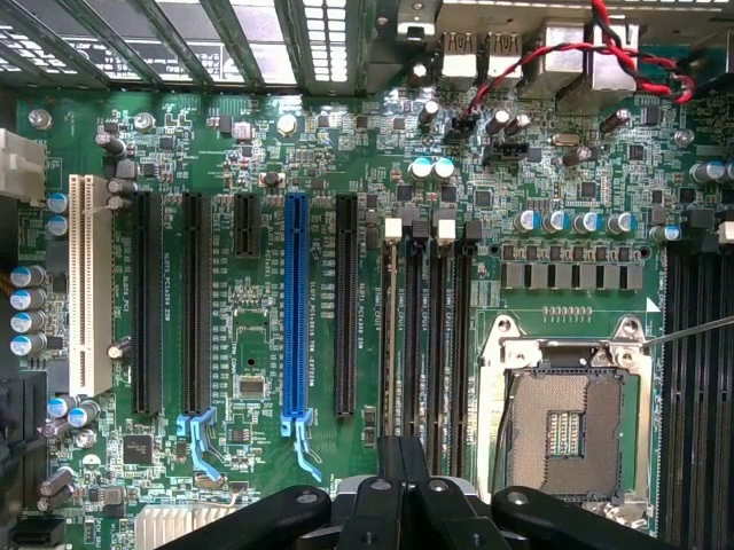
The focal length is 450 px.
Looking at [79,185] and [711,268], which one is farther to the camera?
[711,268]

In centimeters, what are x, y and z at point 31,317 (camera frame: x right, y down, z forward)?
(-13.4, 1.5, 17.9)

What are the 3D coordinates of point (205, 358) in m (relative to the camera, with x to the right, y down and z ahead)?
(-0.067, 0.032, 0.187)

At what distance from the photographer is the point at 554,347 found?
19.4 cm

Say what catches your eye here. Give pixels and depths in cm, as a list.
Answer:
- motherboard [344, 171]: 19.0 cm

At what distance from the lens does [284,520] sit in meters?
0.091

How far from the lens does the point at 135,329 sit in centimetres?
18.3

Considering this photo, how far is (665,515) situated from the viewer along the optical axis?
7.75 inches

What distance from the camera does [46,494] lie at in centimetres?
17.7

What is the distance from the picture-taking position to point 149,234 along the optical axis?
18.1 cm

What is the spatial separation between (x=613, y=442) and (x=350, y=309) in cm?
12.9

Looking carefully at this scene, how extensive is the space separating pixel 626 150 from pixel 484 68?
0.240 feet

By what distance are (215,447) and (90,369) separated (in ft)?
0.193

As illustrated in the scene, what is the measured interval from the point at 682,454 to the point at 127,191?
0.860 ft

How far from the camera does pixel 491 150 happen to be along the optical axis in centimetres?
18.4

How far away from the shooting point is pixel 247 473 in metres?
0.191

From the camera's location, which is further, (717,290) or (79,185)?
(717,290)
